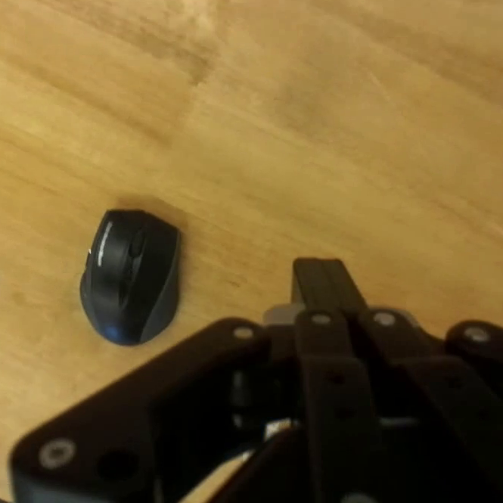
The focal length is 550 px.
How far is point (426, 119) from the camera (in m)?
0.378
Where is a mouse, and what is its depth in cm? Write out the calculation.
Pixel: (130, 277)
Opposite edges: (128, 346), (132, 210)
Span in pixels = √((132 − 128)² + (346 − 210)²) = 136 px
True span ≈ 10.1 cm
Depth = focal length × true span / span in pixels = 550 × 10.1 / 136 = 40.8 cm
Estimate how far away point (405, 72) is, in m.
0.369
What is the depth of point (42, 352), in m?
0.431
